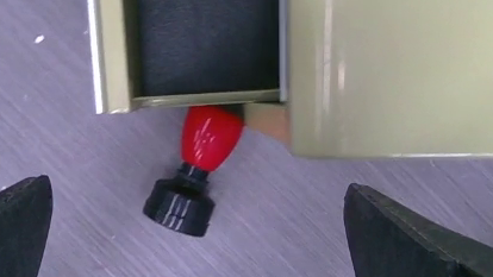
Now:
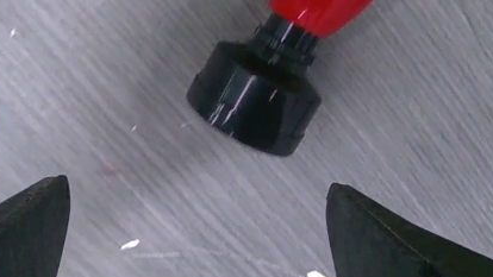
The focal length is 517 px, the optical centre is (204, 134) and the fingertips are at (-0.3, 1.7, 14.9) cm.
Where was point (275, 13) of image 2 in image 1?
[185, 161]
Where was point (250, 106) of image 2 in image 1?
[177, 211]
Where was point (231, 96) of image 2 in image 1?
[166, 207]
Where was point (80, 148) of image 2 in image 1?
[81, 253]
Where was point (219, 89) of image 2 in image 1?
[159, 204]
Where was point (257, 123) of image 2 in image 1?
[183, 219]
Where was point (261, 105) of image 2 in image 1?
[183, 209]
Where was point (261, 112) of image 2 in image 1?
[184, 213]
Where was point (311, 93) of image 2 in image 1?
[209, 201]
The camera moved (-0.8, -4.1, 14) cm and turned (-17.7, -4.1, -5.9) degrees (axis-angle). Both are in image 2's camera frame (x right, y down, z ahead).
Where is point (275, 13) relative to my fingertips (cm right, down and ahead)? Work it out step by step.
In image 1: (185, 161)
Lens distortion: small
With the camera's turn undone = (185, 161) rotated by (17.7, 4.1, 5.9) degrees = (228, -2)
Disparity in x = 228 − 275 = -47 px
Pixels from centre = 228 − 204 = 24 px
Depth = (focal length × move right − pixels from centre × move ahead) / disparity = (517 × (-0.8) − 24 × 14) / (-47) = (-413.6 − 336) / (-47) = -749.6 / (-47) = 15.9 cm
Right of the camera = (x − centre x) × depth / focal length = (275 − 204) × 15.9 / 517 = 2.2 cm
Down from the camera = (y − centre y) × depth / focal length = (13 − 134) × 15.9 / 517 = -3.7 cm
Offset = (right, down, depth) − fingertips = (2.2, -3.7, 15.9) − (-0.3, 1.7, 14.9) = (2.5, -5.4, 1.0) cm
Is that point where the fingertips would close? no
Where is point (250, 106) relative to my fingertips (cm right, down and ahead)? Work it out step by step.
In image 1: (177, 211)
Lens distortion: small
With the camera's turn undone = (177, 211) rotated by (17.7, 4.1, 5.9) degrees = (215, 49)
Disparity in y = 49 − 106 = -57 px
Pixels from centre = 49 − 134 = -85 px
Depth = (focal length × move down − pixels from centre × move ahead) / disparity = (517 × (-4.1) − (-85) × 14) / (-57) = (-2119.7 − (-1190)) / (-57) = -929.7 / (-57) = 16.3 cm
Right of the camera = (x − centre x) × depth / focal length = (250 − 204) × 16.3 / 517 = 1.5 cm
Down from the camera = (y − centre y) × depth / focal length = (106 − 134) × 16.3 / 517 = -0.9 cm
Offset = (right, down, depth) − fingertips = (1.5, -0.9, 16.3) − (-0.3, 1.7, 14.9) = (1.8, -2.6, 1.4) cm
Is that point where the fingertips would close? no
